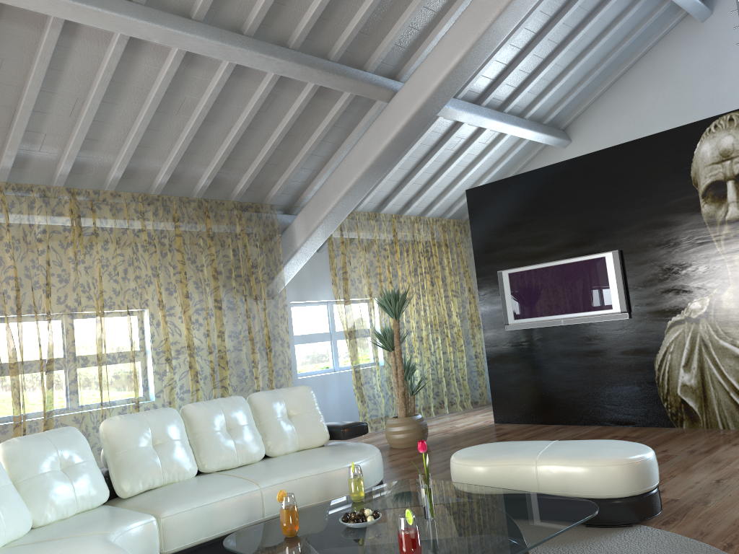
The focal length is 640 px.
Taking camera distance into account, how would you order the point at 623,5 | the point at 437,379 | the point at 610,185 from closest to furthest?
1. the point at 610,185
2. the point at 623,5
3. the point at 437,379

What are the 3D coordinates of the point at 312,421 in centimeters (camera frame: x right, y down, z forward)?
(-38, 96, 424)

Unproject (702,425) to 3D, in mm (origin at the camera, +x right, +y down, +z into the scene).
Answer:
(2840, 1265, 5458)

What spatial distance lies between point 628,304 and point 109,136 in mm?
4759

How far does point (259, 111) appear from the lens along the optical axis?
5.65 meters

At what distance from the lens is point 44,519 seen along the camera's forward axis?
291 centimetres

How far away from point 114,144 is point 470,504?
4.12m

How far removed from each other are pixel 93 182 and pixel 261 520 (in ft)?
11.6

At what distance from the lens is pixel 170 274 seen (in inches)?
422

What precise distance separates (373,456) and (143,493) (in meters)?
1.34

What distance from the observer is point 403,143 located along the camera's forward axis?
5973mm

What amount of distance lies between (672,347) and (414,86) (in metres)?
3.23

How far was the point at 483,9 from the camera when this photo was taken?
5086 mm

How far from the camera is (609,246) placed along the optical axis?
6.02 meters

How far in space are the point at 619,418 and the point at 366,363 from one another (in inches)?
309

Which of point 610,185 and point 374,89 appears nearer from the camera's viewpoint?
point 374,89

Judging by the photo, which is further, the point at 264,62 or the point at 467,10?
the point at 467,10

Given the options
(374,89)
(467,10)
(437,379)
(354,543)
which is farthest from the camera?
(437,379)

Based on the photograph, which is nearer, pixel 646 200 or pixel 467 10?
pixel 467 10

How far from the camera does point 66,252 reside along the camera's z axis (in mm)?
10022

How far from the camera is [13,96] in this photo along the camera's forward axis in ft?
14.8

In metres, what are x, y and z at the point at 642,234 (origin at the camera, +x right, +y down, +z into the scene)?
(2.48, -0.39, 5.80)

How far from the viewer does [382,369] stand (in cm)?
1374
